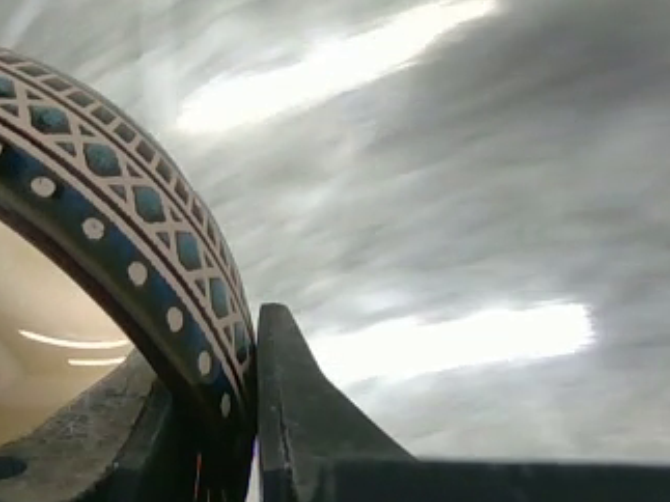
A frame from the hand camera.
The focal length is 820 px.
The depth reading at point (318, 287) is 29 cm.
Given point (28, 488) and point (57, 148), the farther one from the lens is point (57, 148).
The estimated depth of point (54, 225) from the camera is 9 cm.
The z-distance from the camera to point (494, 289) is 26 cm.
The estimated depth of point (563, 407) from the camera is 26 cm.
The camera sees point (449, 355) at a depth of 27 cm.
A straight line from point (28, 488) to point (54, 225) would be 3 cm long.
